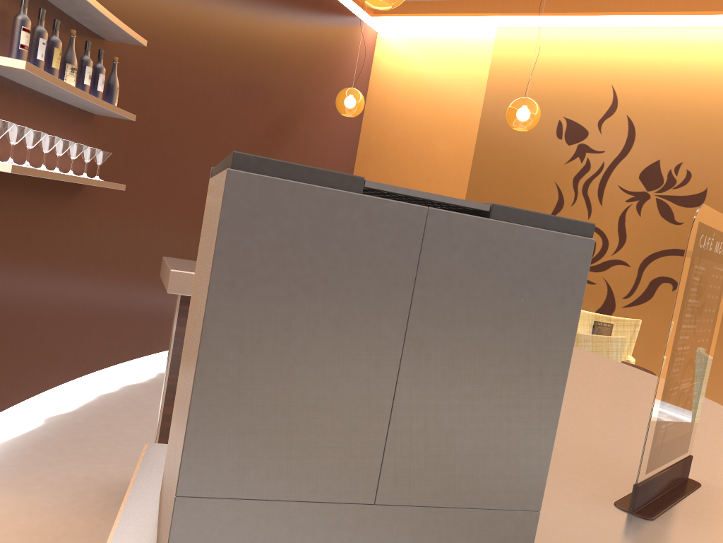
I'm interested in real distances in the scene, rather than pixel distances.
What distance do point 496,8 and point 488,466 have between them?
690cm

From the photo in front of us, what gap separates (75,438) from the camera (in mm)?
3426

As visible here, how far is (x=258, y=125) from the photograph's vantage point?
598 cm

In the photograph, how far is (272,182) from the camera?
0.39 meters

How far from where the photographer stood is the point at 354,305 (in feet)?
1.37

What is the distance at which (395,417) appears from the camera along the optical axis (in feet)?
1.42

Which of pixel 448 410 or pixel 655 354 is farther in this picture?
pixel 655 354

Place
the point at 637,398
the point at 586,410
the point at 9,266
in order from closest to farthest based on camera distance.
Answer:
the point at 586,410 → the point at 637,398 → the point at 9,266

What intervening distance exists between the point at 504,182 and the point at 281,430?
682 centimetres

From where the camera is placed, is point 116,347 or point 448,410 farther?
point 116,347

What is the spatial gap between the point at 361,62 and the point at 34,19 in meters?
4.95

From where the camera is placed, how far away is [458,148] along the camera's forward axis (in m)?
7.21

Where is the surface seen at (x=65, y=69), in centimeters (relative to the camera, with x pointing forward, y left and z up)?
(315, 149, 102)

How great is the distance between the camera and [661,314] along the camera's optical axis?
6.17 m

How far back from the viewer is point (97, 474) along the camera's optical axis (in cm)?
306

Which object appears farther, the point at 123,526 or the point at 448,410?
the point at 123,526

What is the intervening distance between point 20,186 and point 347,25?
486 centimetres

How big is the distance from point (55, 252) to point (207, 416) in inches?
143

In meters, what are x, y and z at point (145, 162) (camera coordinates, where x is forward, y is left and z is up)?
(4.48, 1.55, 0.78)

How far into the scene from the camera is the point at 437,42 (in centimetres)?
736

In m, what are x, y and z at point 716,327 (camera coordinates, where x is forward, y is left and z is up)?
(0.98, -0.55, -0.09)

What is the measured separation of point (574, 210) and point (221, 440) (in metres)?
6.65

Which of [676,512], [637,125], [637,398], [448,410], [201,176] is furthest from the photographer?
[637,125]
